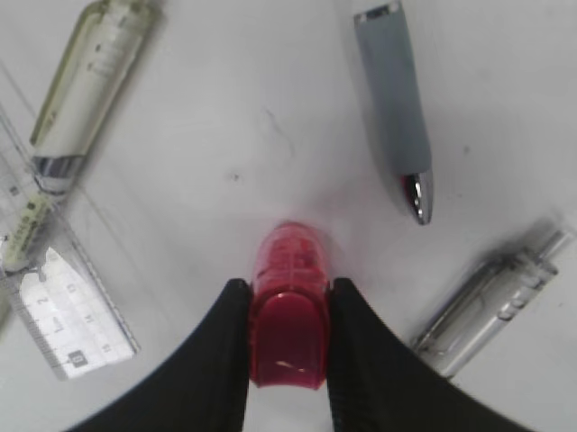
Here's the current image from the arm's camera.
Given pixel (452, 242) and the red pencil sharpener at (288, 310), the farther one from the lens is pixel (452, 242).
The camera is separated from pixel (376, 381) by seven centimetres.
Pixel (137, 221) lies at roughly thirteen centimetres from the camera.
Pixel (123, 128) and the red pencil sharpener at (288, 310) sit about seven centimetres from each other.
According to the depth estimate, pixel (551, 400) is fifteen centimetres from the camera.
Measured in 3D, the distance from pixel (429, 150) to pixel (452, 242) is three centimetres.
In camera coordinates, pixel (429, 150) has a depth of twelve centimetres.
